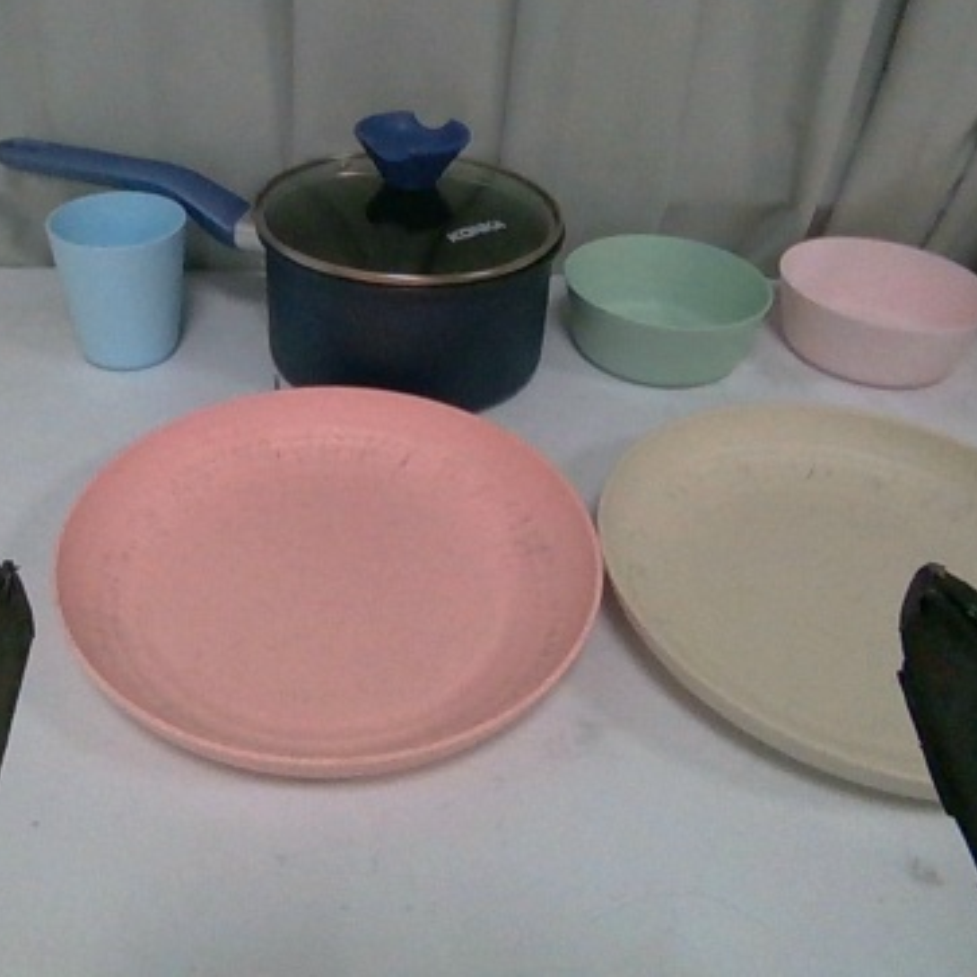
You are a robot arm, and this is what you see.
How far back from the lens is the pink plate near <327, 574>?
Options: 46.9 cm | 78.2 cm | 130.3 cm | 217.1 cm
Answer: 46.9 cm
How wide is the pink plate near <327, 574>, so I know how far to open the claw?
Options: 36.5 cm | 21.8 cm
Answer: 21.8 cm
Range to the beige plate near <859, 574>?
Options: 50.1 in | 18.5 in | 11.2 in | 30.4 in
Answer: 18.5 in
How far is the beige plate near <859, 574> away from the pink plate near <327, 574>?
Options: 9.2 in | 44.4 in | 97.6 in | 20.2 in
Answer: 9.2 in
